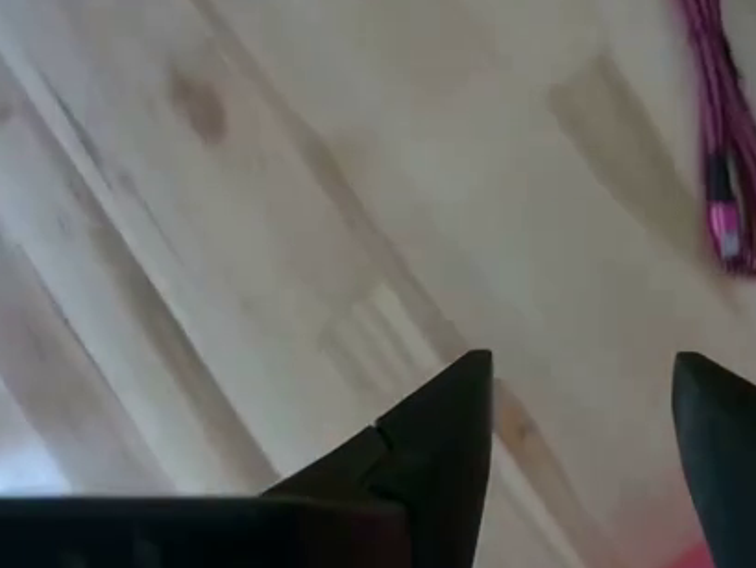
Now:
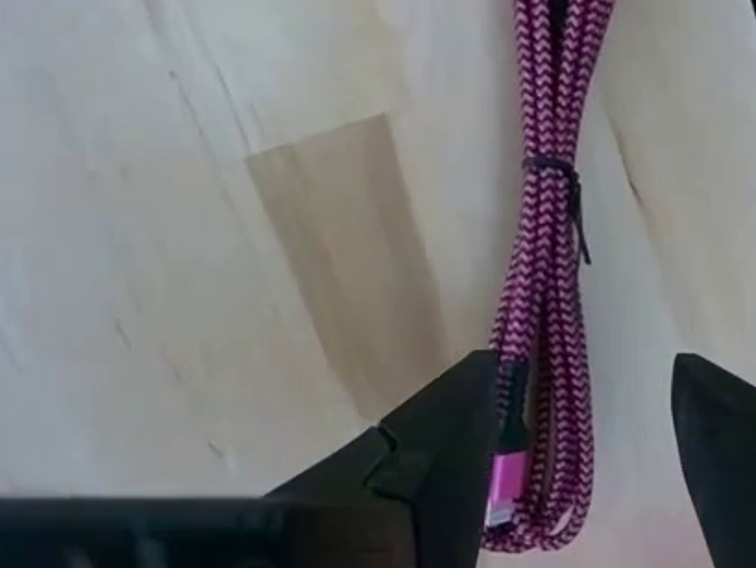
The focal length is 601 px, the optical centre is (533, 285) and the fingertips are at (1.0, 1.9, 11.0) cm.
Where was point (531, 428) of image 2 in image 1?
[738, 190]
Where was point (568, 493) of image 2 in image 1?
out of view
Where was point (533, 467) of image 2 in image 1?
[747, 215]
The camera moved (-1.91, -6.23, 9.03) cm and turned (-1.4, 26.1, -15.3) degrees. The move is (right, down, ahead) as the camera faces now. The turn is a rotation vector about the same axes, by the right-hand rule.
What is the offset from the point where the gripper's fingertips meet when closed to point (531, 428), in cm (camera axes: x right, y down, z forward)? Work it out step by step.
Same point in image 1: (738, 190)
Lens distortion: small
Without the rotation = (738, 190) rotated by (1.4, -26.1, 15.3) degrees = (478, 199)
Shift in y = 199 − 428 = -229 px
Pixels from centre = 199 − 285 = -86 px
Depth = (focal length × move down − pixels from centre × move ahead) / shift = (601 × (-6.23) − (-86) × 9.03) / (-229) = (-3744.23 − (-776.58)) / (-229) = -2967.65 / (-229) = 13.0 cm
Right of the camera = (x − centre x) × depth / focal length = (531 − 533) × 13.0 / 601 = 0.0 cm
Down from the camera = (y − centre y) × depth / focal length = (428 − 285) × 13.0 / 601 = 3.1 cm
From the fingertips = (right, down, depth) − fingertips = (0.0, 3.1, 13.0) − (1.0, 1.9, 11.0) = (-1.0, 1.2, 2.0) cm
If I closed now, would that point be between the fingertips? maybe
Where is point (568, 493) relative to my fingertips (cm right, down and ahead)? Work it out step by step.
Same point in image 1: out of view, so can't triangulate
Depth by eye ≈ 13.3 cm
Right of the camera = (x − centre x) × depth / focal length = (568 − 533) × 13.3 / 601 = 0.8 cm
Down from the camera = (y − centre y) × depth / focal length = (493 − 285) × 13.3 / 601 = 4.6 cm
From the fingertips = (right, down, depth) − fingertips = (0.8, 4.6, 13.3) − (1.0, 1.9, 11.0) = (-0.2, 2.7, 2.3) cm
If I closed now, would that point be between the fingertips? no
